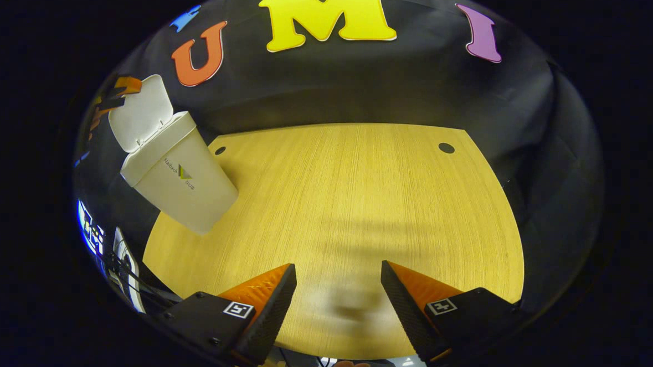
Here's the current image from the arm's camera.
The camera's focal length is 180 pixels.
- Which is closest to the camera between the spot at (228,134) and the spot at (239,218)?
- The spot at (239,218).
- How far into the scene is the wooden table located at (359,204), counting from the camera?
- 380 millimeters.
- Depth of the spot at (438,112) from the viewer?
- 451 millimeters.
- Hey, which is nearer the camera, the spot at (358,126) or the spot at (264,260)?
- The spot at (264,260).
